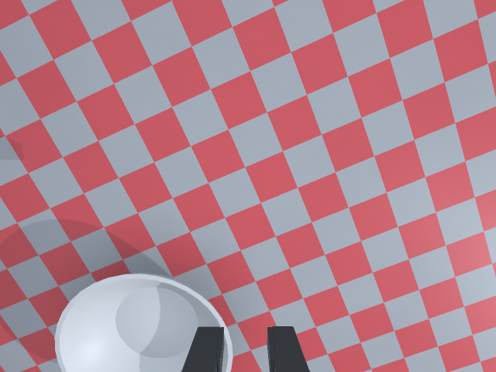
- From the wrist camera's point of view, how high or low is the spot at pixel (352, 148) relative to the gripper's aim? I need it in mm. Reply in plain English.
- Roughly 72 mm up.
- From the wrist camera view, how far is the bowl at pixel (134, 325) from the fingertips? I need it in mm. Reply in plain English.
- 127 mm.
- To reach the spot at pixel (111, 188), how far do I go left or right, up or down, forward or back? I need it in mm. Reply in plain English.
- 88 mm to the left, 46 mm up and 82 mm forward to get there.
